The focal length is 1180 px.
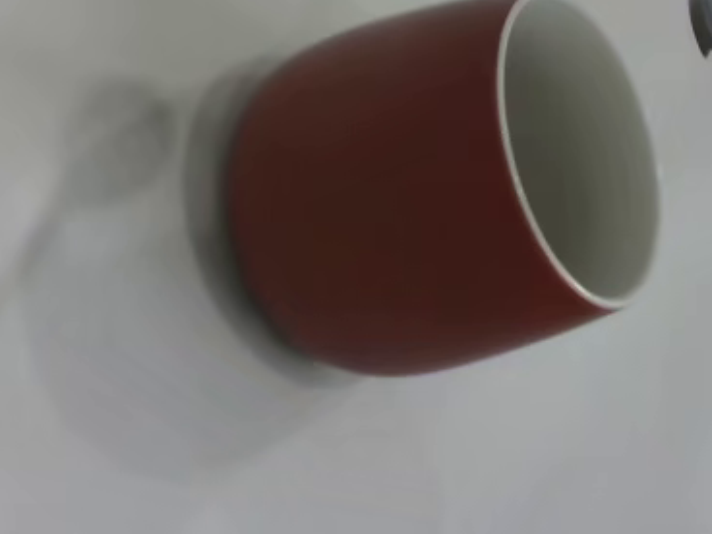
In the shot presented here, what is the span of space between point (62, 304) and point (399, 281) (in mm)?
73

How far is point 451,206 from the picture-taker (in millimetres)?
255

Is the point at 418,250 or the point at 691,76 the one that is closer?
the point at 418,250

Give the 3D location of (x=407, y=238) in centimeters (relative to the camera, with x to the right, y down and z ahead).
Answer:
(1.1, -0.6, 26.5)

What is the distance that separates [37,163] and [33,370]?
0.045 meters

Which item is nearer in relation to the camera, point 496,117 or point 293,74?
point 496,117

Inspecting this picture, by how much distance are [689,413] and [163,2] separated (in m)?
0.301

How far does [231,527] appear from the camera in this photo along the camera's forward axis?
28.7cm

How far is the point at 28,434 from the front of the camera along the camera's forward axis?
25.0 centimetres

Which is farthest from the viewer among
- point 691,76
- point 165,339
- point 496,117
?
point 691,76

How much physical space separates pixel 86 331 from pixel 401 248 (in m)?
0.071

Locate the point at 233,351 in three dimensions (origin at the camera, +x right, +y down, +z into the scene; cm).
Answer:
(-3.0, 2.1, 29.7)

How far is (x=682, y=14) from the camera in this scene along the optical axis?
0.583m

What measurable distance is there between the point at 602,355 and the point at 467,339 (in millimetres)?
180

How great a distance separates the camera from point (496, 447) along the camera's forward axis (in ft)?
1.240

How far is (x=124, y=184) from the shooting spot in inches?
11.05

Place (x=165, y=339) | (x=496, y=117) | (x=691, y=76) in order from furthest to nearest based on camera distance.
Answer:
(x=691, y=76) > (x=165, y=339) > (x=496, y=117)

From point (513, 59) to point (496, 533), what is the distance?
0.155 m

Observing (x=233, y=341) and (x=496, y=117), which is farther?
(x=233, y=341)

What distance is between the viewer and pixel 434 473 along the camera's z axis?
0.350 meters

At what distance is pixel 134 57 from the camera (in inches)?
11.41

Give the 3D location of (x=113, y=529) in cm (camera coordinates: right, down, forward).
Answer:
(-5.1, 5.6, 26.2)

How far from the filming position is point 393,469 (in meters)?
0.336
